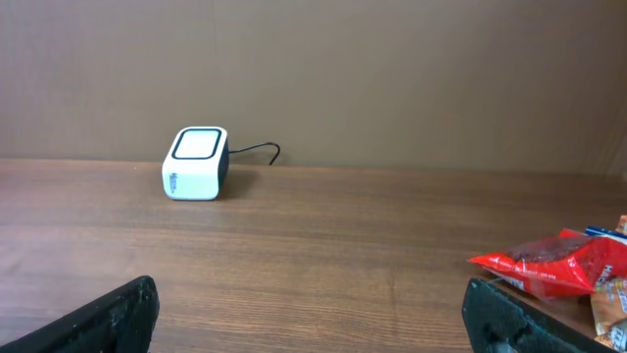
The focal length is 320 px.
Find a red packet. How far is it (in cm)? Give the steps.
Location: (562, 265)
Opposite edges: (546, 237), (556, 297)
Size in the image = sqrt((556 - 546)^2 + (297 - 237)^2) = 61 px
Actual size ≈ 6.5 cm
Depth = focal length * actual size / size in the image = 320 * 6.5 / 61 = 34.1 cm
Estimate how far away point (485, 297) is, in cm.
8.3
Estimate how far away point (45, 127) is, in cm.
65.0
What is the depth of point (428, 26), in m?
0.52
